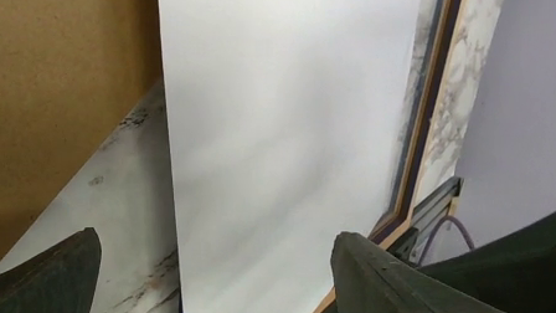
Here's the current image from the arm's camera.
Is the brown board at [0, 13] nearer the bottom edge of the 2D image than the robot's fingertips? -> No.
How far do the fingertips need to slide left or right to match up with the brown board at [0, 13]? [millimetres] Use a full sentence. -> The side offset from the fingertips to the brown board at [0, 13] works out to 56 mm left.
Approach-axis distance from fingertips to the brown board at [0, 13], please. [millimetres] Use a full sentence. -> Ignoring sideways offset, the brown board at [0, 13] is ahead of the fingertips along the gripper's axis by 35 mm.
